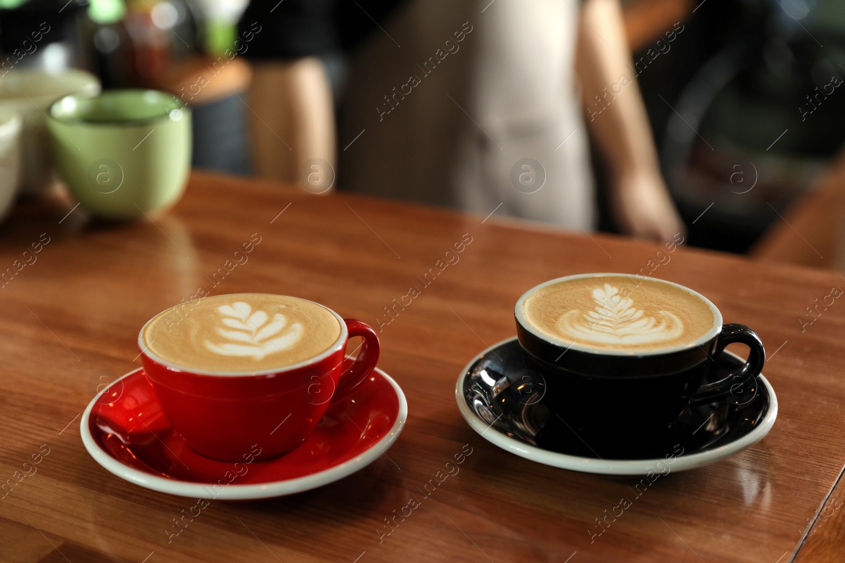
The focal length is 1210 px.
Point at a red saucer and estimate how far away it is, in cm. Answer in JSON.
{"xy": [195, 474], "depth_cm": 55.3}
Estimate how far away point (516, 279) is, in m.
0.801
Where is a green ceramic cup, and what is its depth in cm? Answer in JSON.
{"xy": [122, 150], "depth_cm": 86.5}
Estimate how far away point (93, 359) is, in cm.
67.9
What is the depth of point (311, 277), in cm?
80.5
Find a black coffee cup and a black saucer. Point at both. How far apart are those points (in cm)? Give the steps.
Black coffee cup: at (633, 375), depth ≈ 54.5 cm
Black saucer: at (547, 431), depth ≈ 58.0 cm
Difference across the image ≈ 4.6 cm
Depth difference = 58.0 - 54.5 = 3.5 cm
Straight-line distance = √(difference across the image² + depth difference²) = √(4.6² + 3.5²) = 5.8 cm
